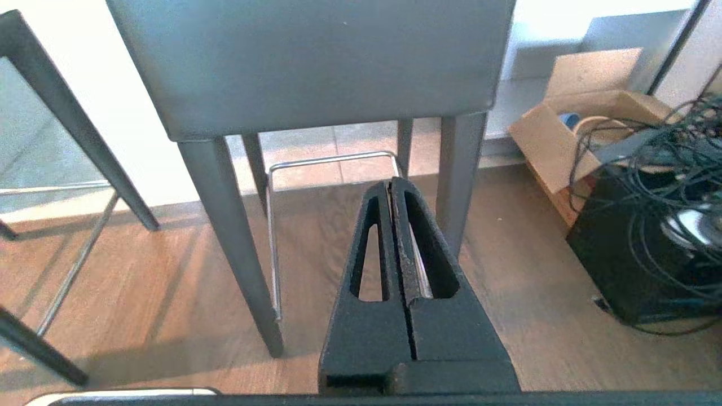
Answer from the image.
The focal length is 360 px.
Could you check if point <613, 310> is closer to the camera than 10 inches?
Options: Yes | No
No
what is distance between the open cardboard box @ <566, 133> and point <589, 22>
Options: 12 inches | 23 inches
23 inches
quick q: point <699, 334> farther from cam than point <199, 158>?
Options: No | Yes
Yes
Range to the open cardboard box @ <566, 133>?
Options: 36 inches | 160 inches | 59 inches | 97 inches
36 inches
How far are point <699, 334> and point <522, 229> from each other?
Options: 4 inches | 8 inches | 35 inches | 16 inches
16 inches
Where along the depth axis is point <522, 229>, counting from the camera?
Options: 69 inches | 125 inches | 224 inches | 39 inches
39 inches
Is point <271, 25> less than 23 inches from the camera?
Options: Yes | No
Yes
